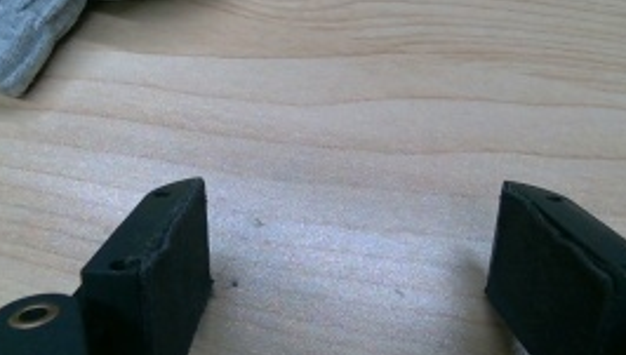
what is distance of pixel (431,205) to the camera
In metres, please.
The depth is 0.114 metres.
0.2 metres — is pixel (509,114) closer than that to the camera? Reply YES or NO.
YES.
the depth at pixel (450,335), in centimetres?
About 9.9 centimetres.
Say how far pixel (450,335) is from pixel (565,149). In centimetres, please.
Straight line: 5.6 centimetres.
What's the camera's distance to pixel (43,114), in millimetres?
That's 127 millimetres.
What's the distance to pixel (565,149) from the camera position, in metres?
It's 0.123 metres away.
